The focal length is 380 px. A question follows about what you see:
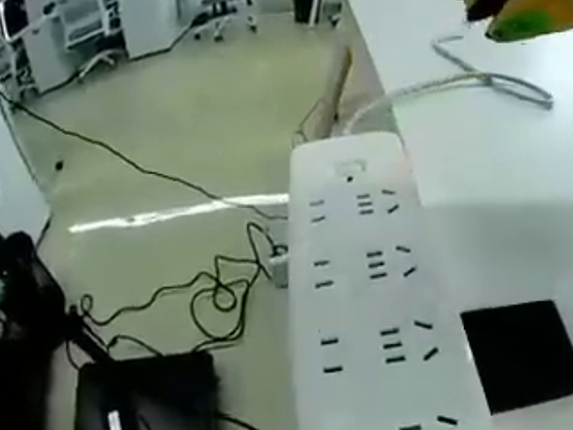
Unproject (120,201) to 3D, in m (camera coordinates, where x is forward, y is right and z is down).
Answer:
(1.536, -0.733, -0.082)

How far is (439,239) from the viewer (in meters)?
0.191

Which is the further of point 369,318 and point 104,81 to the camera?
point 104,81

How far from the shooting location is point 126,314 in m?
1.109

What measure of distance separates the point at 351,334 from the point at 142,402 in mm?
886

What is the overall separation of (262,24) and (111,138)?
2020mm

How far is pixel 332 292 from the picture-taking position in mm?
164

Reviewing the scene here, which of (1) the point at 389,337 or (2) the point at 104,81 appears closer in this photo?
(1) the point at 389,337

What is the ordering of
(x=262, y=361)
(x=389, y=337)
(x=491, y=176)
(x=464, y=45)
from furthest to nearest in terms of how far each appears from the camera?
(x=262, y=361), (x=464, y=45), (x=491, y=176), (x=389, y=337)

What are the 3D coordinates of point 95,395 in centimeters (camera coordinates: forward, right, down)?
(84.5, -55.4, 43.5)

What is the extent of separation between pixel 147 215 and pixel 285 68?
4.616ft

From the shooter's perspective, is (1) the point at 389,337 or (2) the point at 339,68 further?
(2) the point at 339,68

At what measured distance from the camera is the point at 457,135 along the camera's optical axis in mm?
266

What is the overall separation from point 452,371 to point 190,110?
7.034ft

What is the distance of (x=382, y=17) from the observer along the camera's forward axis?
55.0cm

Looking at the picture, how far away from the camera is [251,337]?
3.242ft

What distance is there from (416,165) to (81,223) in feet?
5.244

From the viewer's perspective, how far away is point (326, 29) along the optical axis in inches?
117.77

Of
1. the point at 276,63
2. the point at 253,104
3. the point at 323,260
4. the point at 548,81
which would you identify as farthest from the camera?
the point at 276,63

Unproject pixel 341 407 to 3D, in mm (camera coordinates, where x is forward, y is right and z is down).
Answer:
(126, 17, 71)

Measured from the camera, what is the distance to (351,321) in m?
0.151

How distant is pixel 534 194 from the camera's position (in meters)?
0.210

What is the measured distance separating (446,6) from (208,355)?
37.95 inches
